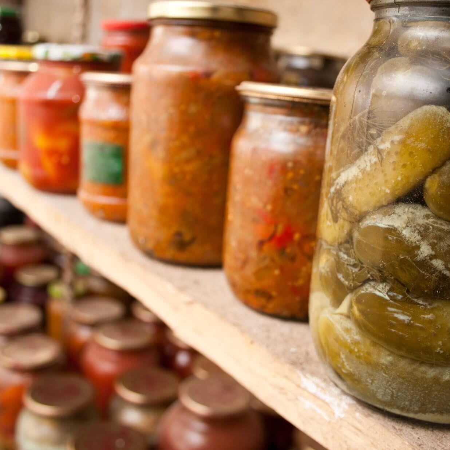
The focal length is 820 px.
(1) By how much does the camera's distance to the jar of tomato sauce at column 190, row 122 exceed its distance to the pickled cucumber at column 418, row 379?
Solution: 15.0cm.
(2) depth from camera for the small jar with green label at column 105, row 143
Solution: It's roughly 59.5cm from the lens.
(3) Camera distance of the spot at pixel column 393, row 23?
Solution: Around 33.3cm.
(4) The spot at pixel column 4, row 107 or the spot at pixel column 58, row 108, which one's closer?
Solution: The spot at pixel column 58, row 108 is in front.
